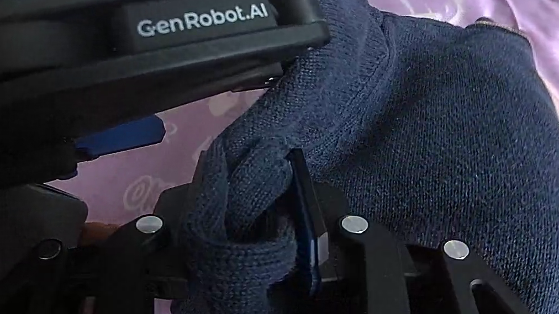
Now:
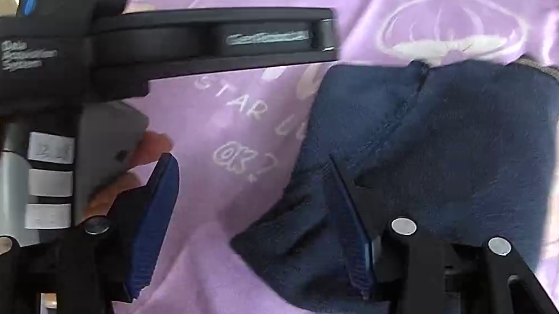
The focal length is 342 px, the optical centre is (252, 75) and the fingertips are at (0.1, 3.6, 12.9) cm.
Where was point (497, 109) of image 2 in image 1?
[474, 67]
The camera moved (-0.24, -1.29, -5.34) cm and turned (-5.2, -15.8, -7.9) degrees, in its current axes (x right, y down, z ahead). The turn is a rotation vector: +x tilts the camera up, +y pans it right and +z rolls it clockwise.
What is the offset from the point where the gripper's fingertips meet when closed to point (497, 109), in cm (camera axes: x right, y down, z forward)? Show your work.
Same point in image 1: (474, 67)
Lens distortion: too large to triangulate
Depth by eye ≈ 17.2 cm
Right of the camera ≈ 15.3 cm
Down from the camera ≈ 2.1 cm
From the fingertips = (right, down, depth) - fingertips = (15.3, 2.1, 17.2) - (0.1, 3.6, 12.9) = (15.2, -1.5, 4.3) cm
Would the fingertips close on that exact spot? no
